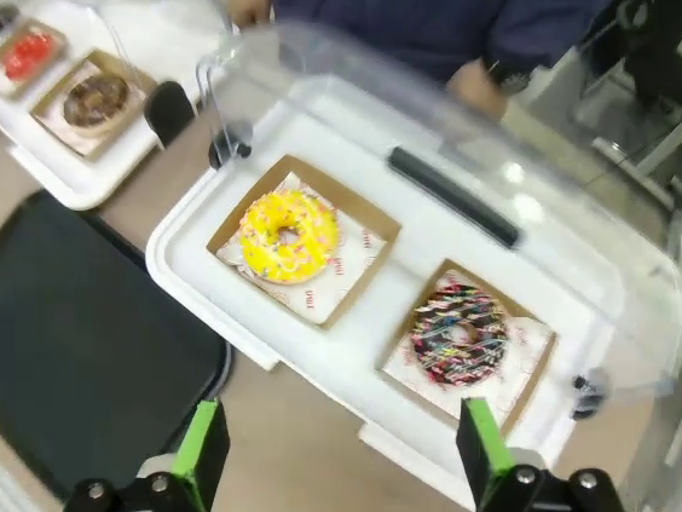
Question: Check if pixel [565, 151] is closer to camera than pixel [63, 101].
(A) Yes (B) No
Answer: B

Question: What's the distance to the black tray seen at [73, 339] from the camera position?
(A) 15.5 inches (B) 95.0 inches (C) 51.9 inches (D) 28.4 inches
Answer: A

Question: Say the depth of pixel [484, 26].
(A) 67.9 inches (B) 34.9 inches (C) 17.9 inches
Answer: C

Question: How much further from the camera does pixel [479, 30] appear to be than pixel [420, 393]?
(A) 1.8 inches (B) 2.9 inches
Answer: B

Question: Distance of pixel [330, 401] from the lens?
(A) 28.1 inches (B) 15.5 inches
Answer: B

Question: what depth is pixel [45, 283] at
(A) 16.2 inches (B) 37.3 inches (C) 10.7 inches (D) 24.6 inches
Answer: A

